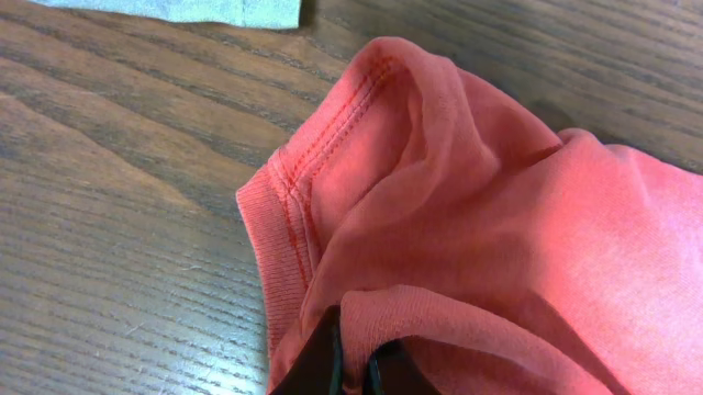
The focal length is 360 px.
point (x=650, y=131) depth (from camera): 5.3 inches
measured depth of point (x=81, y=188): 4.7 inches
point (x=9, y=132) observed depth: 4.7 inches
